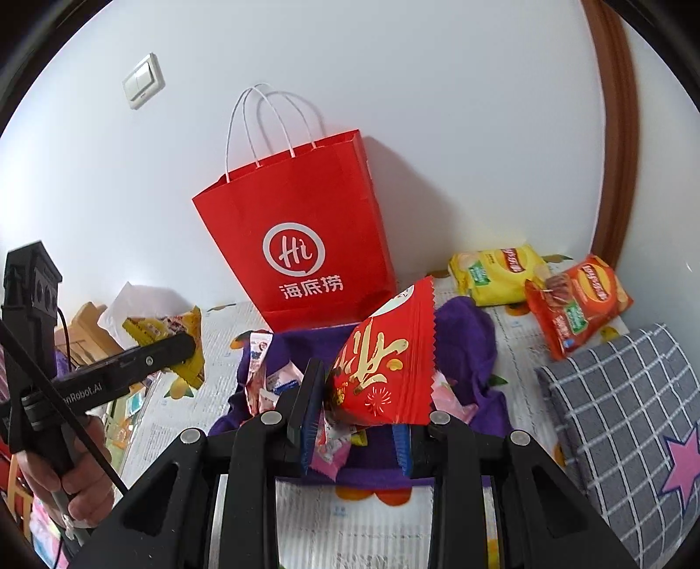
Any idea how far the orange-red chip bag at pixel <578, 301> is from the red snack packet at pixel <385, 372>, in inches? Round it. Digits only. 14
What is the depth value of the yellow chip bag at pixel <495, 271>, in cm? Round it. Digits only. 37
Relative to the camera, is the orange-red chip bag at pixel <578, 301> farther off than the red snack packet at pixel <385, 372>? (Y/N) Y.
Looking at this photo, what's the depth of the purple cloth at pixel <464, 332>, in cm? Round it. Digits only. 33
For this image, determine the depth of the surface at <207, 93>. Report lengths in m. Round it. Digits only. 0.28
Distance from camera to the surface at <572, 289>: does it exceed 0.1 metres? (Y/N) Y.
